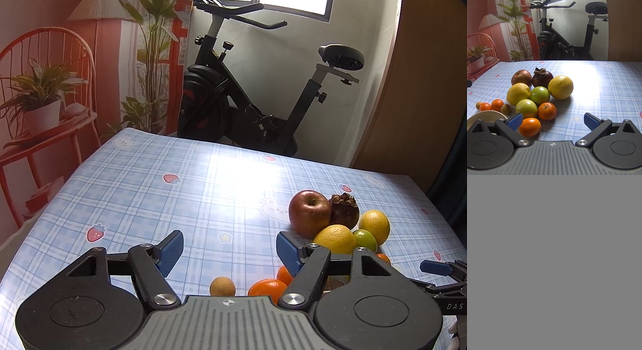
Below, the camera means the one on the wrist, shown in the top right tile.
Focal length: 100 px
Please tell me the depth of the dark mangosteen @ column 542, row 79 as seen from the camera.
252 mm

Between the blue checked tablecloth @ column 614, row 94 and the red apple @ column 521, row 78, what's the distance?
247 mm

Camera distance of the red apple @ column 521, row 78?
258 mm

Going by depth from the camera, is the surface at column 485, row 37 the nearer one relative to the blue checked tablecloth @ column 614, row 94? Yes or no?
No

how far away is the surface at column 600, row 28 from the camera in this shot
881 mm

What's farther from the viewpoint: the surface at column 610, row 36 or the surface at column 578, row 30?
The surface at column 578, row 30

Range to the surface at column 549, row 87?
227 mm

